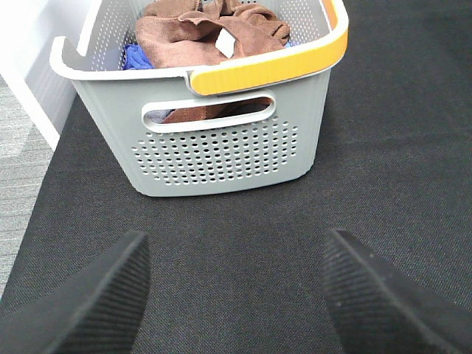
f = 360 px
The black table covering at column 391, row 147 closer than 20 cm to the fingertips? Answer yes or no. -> no
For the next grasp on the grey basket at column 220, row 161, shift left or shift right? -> left
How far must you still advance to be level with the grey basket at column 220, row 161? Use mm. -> 261 mm
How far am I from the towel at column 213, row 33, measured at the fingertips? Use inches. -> 17.7 in
